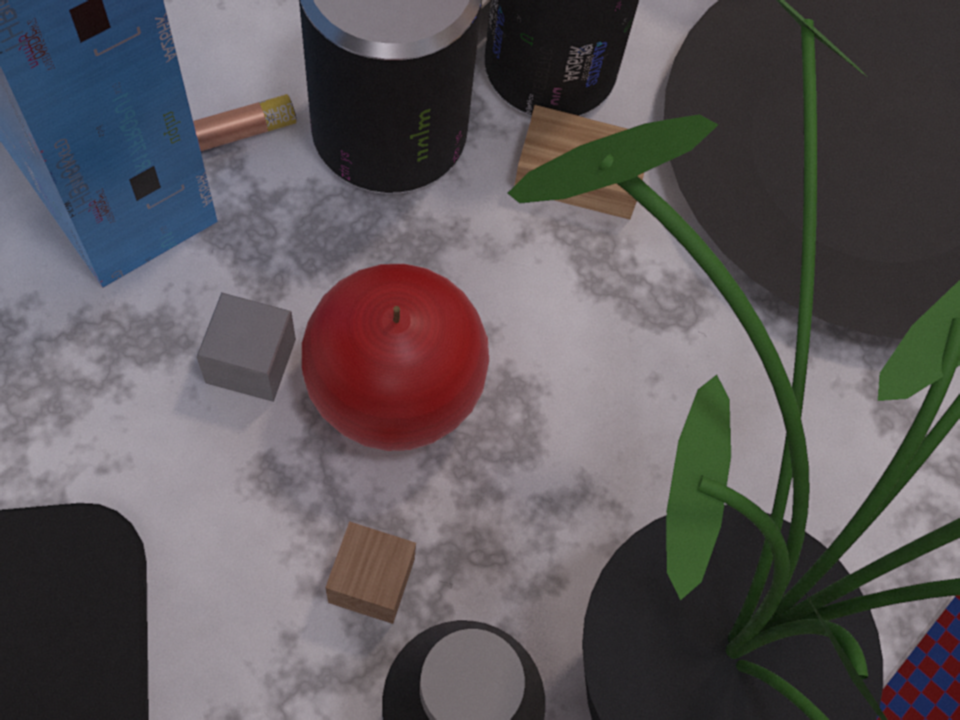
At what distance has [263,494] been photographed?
20.59 inches

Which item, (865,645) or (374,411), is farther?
(374,411)

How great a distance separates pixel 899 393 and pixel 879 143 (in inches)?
13.92

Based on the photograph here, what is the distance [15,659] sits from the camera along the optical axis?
480 millimetres

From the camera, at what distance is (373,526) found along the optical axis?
521 millimetres

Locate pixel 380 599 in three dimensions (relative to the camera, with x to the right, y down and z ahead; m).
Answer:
(-0.038, 0.092, 0.481)

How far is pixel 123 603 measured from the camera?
0.491 meters

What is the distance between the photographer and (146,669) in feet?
1.594

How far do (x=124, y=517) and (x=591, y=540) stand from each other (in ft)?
0.629

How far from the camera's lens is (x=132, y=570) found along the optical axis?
0.497m

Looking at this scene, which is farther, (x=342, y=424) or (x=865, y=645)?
(x=342, y=424)

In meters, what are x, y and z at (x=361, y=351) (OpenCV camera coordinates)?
(-0.045, -0.003, 0.478)

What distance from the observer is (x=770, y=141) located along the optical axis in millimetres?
606

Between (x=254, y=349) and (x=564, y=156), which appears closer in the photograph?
(x=564, y=156)

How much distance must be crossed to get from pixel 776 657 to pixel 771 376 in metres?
0.182

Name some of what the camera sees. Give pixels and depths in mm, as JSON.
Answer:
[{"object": "battery", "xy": [245, 122], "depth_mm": 578}, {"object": "block", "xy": [247, 346], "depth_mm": 515}]

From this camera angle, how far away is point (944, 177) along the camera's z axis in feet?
1.984

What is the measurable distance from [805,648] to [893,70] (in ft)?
1.093
